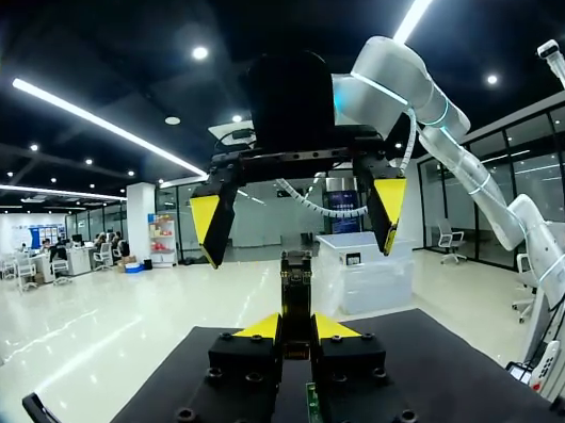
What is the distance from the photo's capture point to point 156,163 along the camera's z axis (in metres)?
4.675

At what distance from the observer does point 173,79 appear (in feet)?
6.776

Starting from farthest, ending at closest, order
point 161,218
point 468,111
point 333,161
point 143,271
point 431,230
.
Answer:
point 161,218, point 143,271, point 431,230, point 468,111, point 333,161

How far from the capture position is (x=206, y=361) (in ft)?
1.295

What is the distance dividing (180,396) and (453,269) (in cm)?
440.3

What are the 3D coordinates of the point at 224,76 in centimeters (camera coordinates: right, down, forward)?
(-70.7, -158.9, 222.7)

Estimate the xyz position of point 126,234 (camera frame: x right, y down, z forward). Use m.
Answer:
(-4.590, 0.564, 5.389)

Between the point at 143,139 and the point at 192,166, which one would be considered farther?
the point at 192,166

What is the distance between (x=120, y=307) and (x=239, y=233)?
11.156 feet

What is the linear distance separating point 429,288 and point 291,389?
10.091 ft

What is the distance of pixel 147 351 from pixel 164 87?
2.859m

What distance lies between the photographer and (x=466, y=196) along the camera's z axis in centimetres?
338.1

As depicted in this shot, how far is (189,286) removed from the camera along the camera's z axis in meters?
3.612

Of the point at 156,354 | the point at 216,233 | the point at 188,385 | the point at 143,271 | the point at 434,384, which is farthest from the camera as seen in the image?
the point at 143,271

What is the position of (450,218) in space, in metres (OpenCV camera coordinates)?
(3.657, 0.086, 3.923)

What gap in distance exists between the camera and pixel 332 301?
2.352m

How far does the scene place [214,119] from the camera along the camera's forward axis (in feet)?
10.617

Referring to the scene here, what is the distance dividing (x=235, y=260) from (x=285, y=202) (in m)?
1.850

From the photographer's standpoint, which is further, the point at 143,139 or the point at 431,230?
the point at 431,230

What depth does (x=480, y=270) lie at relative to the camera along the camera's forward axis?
2.704 m

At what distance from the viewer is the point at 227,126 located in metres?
3.253

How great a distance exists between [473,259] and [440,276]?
141.7cm

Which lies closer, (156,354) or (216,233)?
(216,233)
